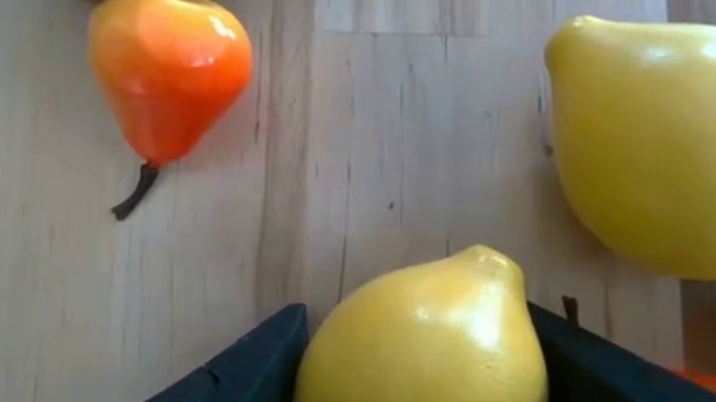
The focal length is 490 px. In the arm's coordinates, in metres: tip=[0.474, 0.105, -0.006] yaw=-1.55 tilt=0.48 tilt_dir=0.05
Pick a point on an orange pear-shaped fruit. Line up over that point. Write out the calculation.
Orange pear-shaped fruit: pixel (166, 55)
Spot straight below the gripper: (415, 319)
Gap right in the image ≈ -0.047 m
Gap up in the image ≈ 0.049 m
Image right, in the arm's axes = (cos(yaw), sin(yaw)) = (cos(-1.55), sin(-1.55)) = (0.021, -1.000)
Image up, in the arm's axes = (-sin(yaw), cos(yaw)) = (1.000, 0.021)
Move = gap right × image right + gap up × image up = -0.047 × (0.021, -1.000) + 0.049 × (1.000, 0.021) = (0.048, 0.048) m
Target = tip + move = (0.474, 0.105) + (0.048, 0.048) = (0.522, 0.153) m
Distance to move = √(0.048² + 0.048²) = 0.068 m
Lined up already (within 0.02 m)? 0.068 ≥ 0.02, so no
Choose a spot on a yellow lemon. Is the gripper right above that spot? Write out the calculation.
Yellow lemon: pixel (422, 375)
Spot straight below the gripper: (415, 319)
Gap right in the image ≈ -0.003 m
Gap up in the image ≈ -0.006 m
Image right, in the arm's axes = (cos(yaw), sin(yaw)) = (cos(-1.55), sin(-1.55)) = (0.021, -1.000)
Image up, in the arm's axes = (-sin(yaw), cos(yaw)) = (1.000, 0.021)
Move = gap right × image right + gap up × image up = -0.003 × (0.021, -1.000) + (-0.006) × (1.000, 0.021) = (-0.006, 0.003) m
Target = tip + move = (0.474, 0.105) + (-0.006, 0.003) = (0.468, 0.108) m
Distance to move = √((-0.006)² + 0.003²) = 0.007 m
Lined up (within 0.02 m)? 0.007 < 0.02, so yes
